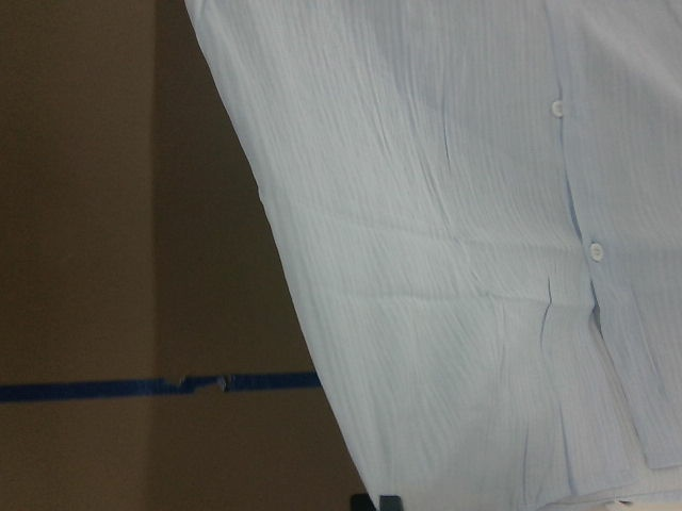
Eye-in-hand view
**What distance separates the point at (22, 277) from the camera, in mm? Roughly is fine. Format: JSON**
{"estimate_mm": 280}

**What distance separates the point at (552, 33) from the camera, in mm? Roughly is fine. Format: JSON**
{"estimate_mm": 359}

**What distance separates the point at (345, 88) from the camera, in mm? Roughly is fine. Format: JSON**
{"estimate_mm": 290}

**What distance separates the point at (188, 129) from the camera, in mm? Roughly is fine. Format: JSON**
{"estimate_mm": 307}

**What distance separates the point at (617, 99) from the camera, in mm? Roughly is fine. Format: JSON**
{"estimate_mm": 371}

